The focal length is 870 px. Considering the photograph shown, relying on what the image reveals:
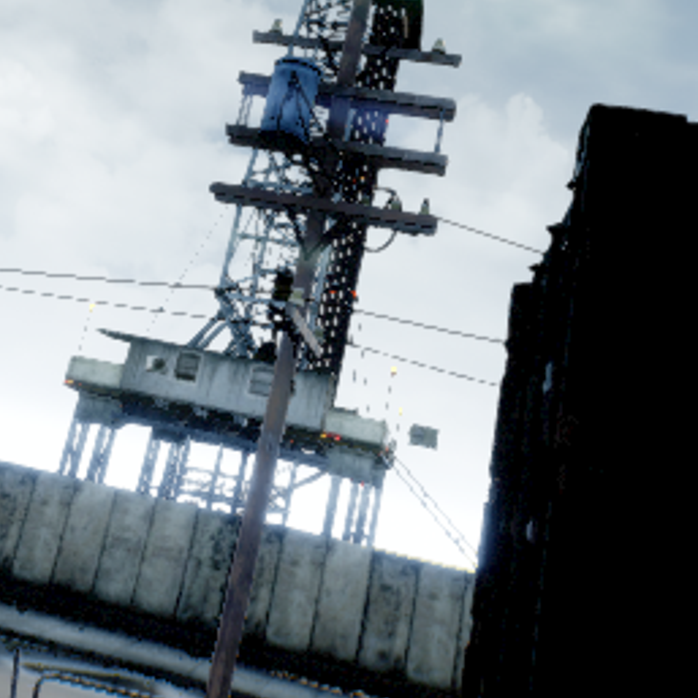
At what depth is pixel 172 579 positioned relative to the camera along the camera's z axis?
24.8 meters

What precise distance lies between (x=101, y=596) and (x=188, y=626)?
8.34 ft

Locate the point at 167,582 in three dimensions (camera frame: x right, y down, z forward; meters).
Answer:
(-5.01, 6.09, 24.82)

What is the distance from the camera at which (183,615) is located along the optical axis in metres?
24.6

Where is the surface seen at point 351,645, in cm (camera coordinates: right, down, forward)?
(-4, 735, 2426)

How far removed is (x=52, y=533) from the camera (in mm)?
25226

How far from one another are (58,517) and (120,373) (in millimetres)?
5750

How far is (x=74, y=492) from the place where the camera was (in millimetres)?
25373

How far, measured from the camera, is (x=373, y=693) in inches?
943

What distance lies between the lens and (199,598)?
24693mm

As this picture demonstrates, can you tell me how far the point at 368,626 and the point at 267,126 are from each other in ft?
60.3

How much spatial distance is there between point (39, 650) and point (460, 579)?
34.5 feet

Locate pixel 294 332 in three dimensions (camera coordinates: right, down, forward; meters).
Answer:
(-0.51, -0.19, 7.91)

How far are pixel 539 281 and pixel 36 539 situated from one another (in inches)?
937

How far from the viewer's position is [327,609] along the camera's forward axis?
961 inches

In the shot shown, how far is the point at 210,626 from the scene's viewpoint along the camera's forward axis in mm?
24565

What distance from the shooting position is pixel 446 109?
8825mm

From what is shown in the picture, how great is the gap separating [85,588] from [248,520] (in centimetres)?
1841
